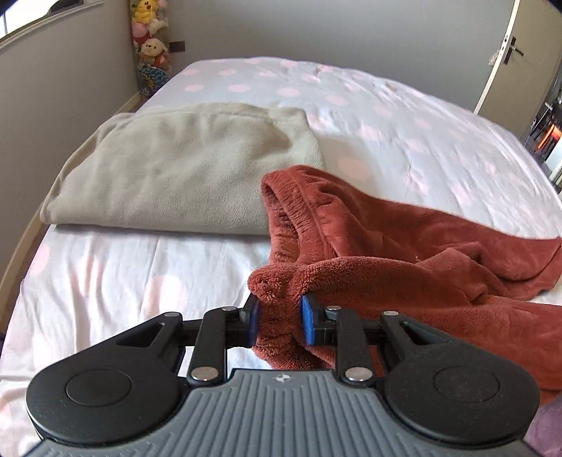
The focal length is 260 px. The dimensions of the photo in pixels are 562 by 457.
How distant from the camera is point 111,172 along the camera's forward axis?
366 millimetres

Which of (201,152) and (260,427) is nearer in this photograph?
(260,427)

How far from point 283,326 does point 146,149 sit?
0.411 metres

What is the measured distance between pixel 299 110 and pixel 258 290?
0.483m

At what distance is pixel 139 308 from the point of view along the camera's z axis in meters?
0.308

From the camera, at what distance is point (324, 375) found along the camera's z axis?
62mm

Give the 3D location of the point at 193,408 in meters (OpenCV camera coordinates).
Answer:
(-0.020, 0.040, 0.048)

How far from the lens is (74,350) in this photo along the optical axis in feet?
0.819

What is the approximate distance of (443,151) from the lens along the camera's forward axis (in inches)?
25.29

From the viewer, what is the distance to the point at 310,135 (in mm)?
464

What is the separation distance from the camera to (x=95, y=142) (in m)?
0.433

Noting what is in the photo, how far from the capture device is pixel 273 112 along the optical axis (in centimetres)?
50.7

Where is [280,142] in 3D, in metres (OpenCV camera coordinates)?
(-0.002, -0.164, 0.449)

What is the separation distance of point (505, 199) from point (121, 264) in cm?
93.9

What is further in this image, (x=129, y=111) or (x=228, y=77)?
(x=129, y=111)

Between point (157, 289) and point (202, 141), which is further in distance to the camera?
point (202, 141)

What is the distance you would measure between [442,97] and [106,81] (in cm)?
236.1

